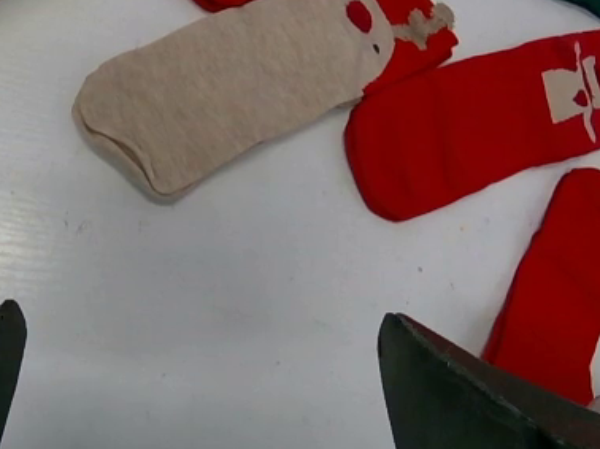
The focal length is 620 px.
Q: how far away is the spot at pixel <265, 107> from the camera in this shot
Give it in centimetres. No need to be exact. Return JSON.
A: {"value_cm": 35}
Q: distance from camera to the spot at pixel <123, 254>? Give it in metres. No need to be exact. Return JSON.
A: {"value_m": 0.32}
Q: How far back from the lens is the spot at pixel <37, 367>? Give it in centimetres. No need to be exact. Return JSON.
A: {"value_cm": 29}
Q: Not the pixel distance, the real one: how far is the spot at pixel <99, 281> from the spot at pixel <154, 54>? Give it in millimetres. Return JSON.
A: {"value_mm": 125}
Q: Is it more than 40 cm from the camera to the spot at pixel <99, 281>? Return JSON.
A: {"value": false}
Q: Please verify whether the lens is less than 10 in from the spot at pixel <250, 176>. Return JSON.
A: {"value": false}
